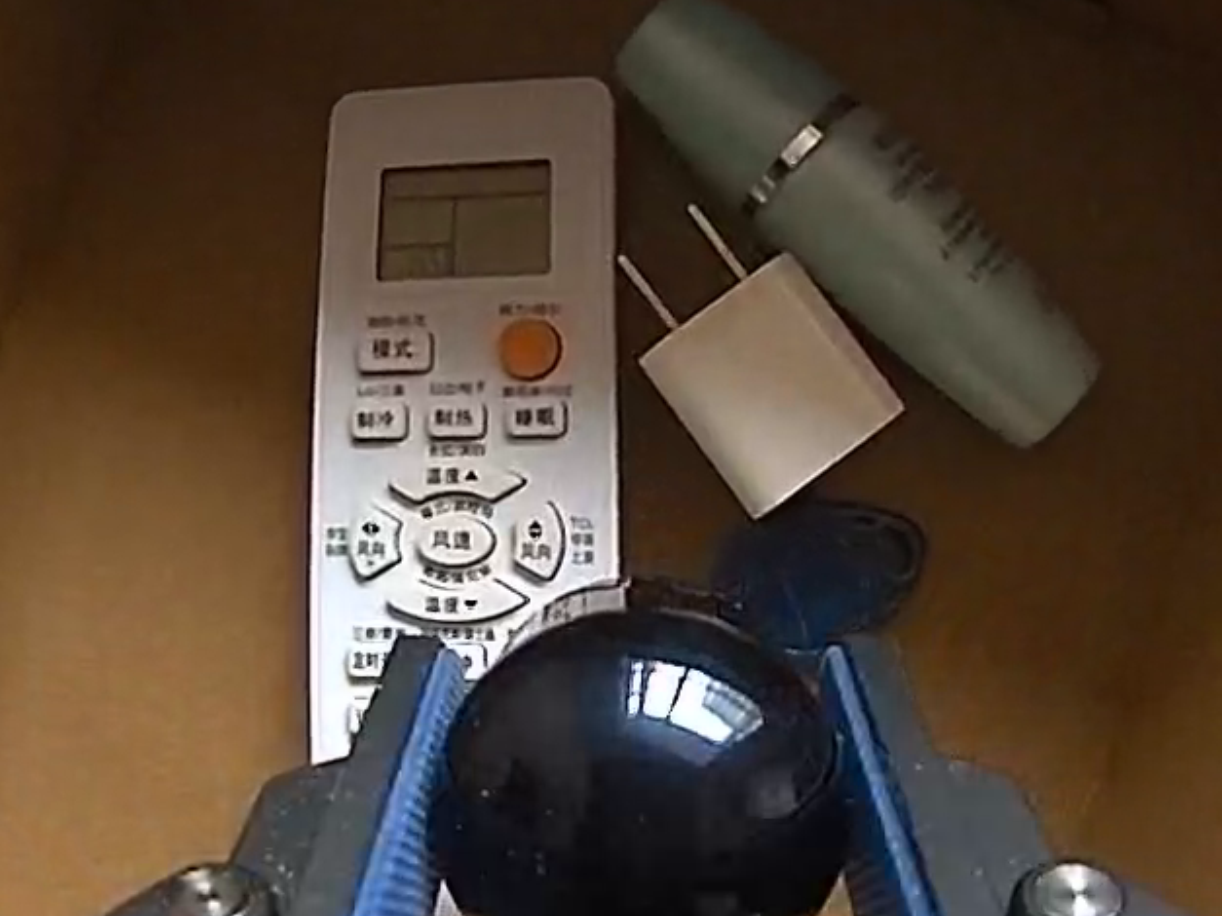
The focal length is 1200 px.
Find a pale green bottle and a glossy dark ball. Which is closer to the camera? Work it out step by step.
Pale green bottle: pixel (862, 219), depth: about 17.3 cm
Glossy dark ball: pixel (642, 811), depth: about 9.2 cm
Compare the depths: 9.2 < 17.3
Closer to the camera: glossy dark ball
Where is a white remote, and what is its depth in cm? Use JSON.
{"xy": [462, 394], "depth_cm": 18.0}
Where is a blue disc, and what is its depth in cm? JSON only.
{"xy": [833, 568], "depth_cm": 18.8}
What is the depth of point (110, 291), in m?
0.203
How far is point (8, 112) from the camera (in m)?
0.182
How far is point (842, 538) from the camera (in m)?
0.188
